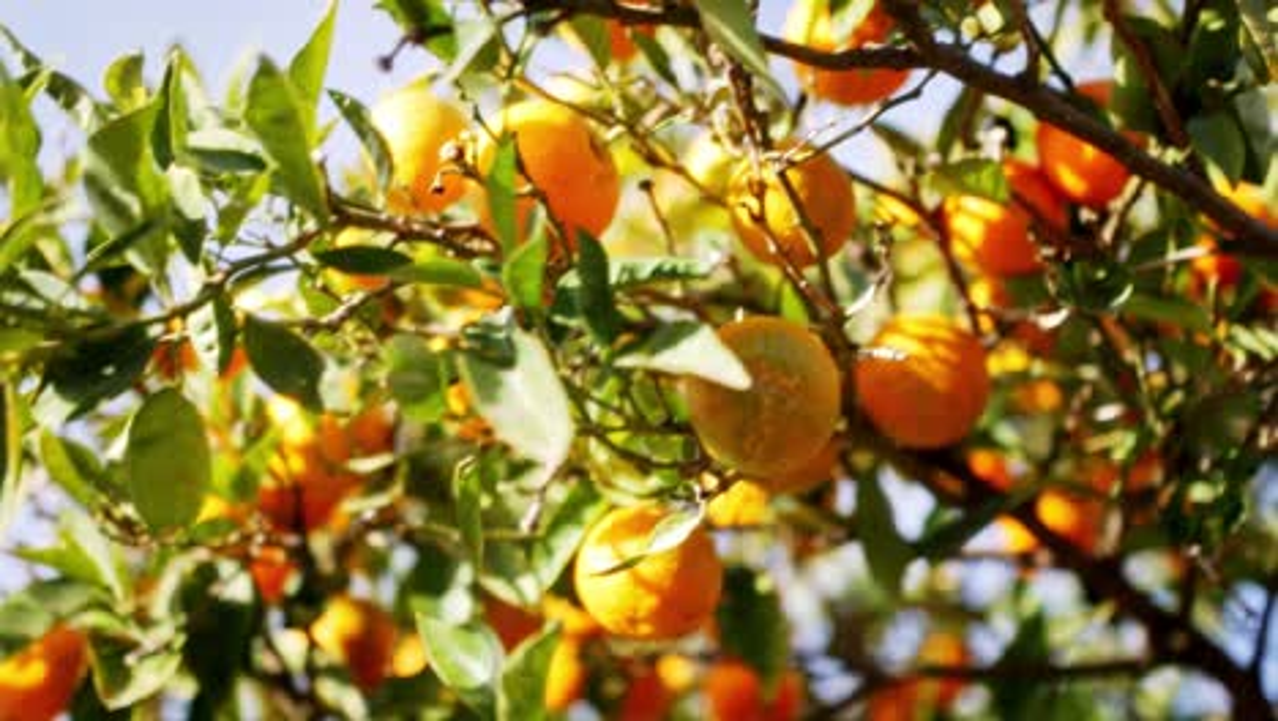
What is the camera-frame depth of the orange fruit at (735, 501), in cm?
173.4
